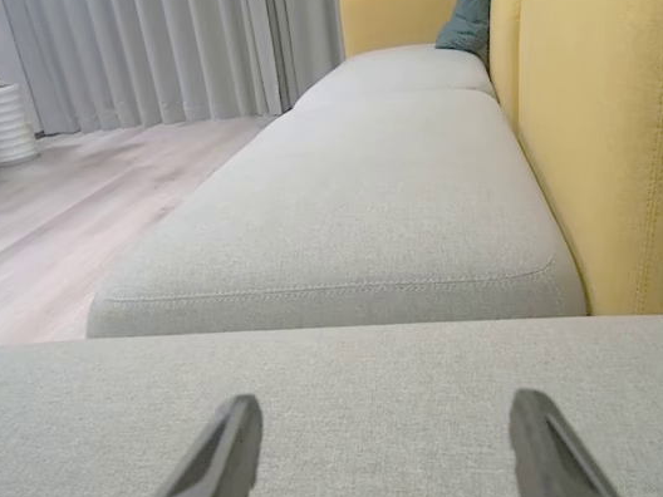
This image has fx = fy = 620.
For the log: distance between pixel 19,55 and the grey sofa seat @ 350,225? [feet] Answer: Estimated: 13.1 ft.
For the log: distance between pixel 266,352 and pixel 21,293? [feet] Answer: Estimated: 4.9 ft.
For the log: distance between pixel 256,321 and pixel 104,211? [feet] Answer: Estimated: 6.2 ft.
